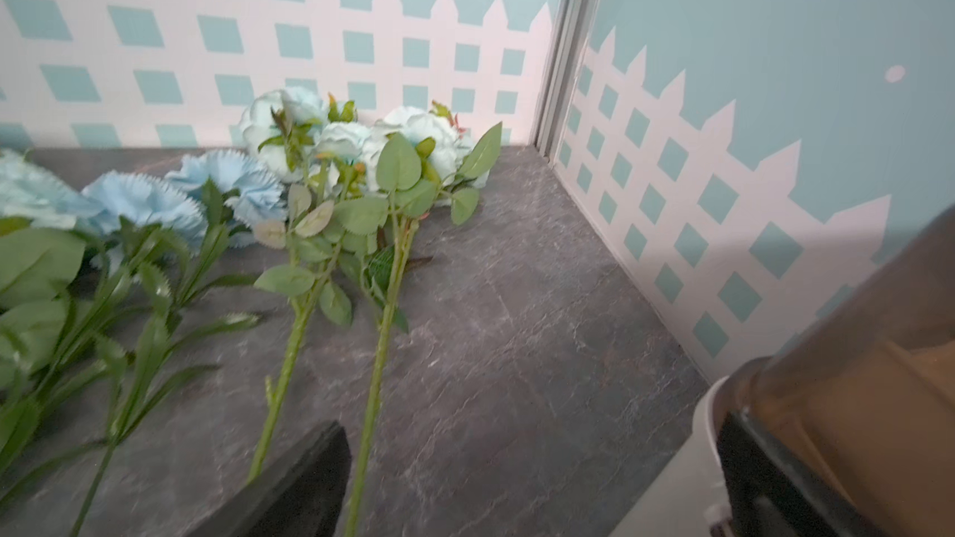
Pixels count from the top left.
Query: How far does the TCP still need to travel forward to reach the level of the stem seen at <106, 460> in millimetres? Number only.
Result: 45
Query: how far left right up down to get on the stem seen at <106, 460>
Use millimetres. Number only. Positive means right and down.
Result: [-192, 73]
